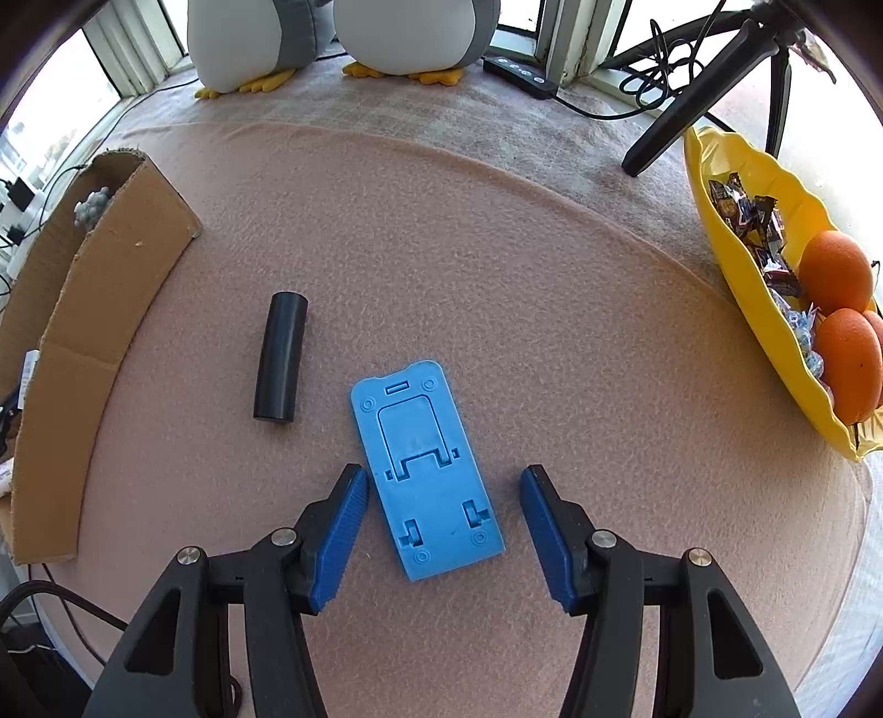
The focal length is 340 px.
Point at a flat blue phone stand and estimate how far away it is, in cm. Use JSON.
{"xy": [425, 464], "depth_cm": 11.7}
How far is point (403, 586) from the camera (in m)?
0.114
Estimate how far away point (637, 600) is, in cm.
5.3
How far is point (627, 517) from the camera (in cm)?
11.9
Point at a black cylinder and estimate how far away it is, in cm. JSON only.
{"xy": [281, 356], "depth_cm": 12.1}
